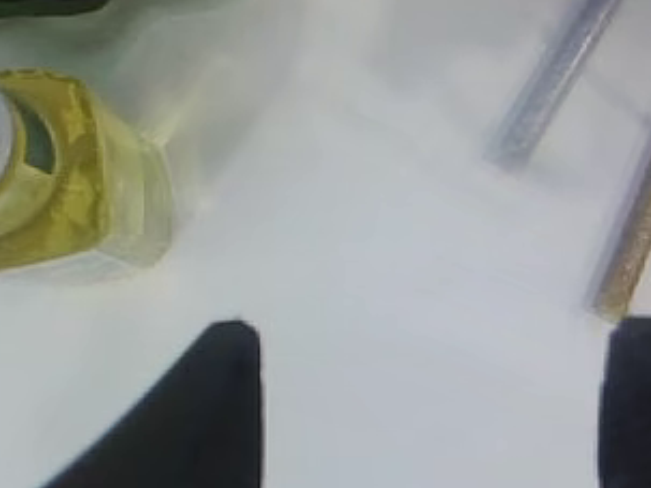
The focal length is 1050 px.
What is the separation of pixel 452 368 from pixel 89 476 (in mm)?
371

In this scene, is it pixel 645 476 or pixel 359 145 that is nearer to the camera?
pixel 645 476

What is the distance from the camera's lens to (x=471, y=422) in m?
0.450

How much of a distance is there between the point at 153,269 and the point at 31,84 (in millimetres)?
147

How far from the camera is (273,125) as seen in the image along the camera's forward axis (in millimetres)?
460

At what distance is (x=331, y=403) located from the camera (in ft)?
1.484

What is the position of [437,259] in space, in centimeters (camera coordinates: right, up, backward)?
(4.8, -0.7, -45.5)

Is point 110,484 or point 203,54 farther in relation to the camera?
point 203,54

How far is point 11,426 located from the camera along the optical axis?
0.454 metres

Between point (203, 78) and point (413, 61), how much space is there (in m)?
0.093

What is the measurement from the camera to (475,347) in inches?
17.80

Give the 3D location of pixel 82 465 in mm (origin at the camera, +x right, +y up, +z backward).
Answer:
(-20, -18, -92)

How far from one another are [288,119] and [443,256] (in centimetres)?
9.0

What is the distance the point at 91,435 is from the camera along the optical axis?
0.453m

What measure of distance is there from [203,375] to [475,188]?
36.1cm

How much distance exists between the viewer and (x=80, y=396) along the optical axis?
45.4 centimetres

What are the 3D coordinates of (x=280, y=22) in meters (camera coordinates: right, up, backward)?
(-0.020, 0.098, -0.463)

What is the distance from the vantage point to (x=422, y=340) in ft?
1.486

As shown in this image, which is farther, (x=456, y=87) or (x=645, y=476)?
(x=456, y=87)

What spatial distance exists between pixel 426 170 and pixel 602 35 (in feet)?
0.332

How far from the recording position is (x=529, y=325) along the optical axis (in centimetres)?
45.2
